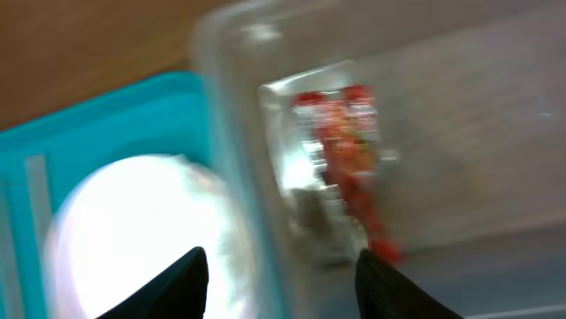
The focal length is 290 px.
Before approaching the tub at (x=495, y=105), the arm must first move 6 in to the right and 1 in up.
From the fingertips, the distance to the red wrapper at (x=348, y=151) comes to 5 in.
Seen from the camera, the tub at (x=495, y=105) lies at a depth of 8 in.
